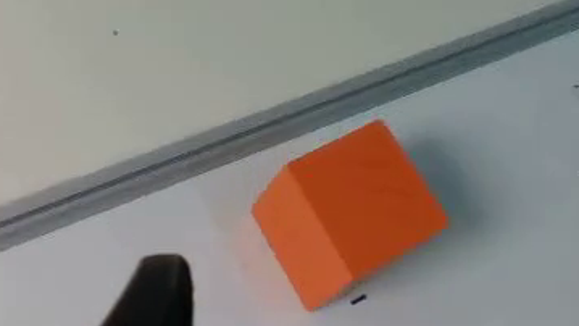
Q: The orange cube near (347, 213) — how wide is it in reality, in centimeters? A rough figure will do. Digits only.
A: 7
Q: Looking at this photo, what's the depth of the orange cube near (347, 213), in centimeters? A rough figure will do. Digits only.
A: 38
